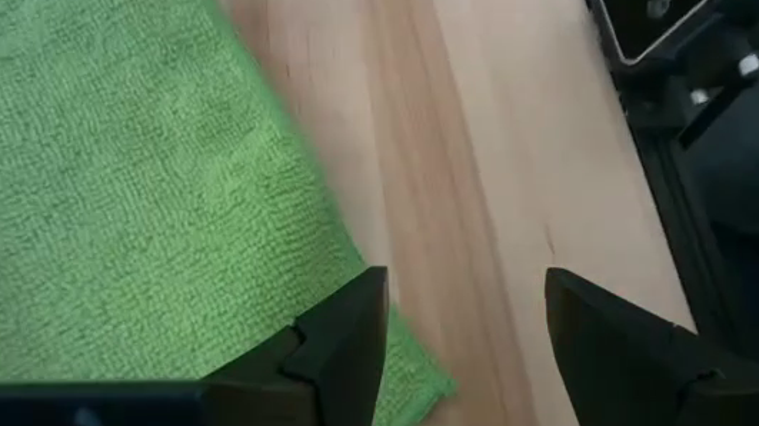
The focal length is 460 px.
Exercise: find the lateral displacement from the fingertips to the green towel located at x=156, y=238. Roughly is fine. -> The lateral offset of the green towel located at x=156, y=238 from the gripper fingertips is 8 cm left.
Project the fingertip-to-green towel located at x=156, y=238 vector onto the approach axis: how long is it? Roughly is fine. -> Looking down the gripper's axis, the fingertips are behind the green towel located at x=156, y=238 by 2 cm.
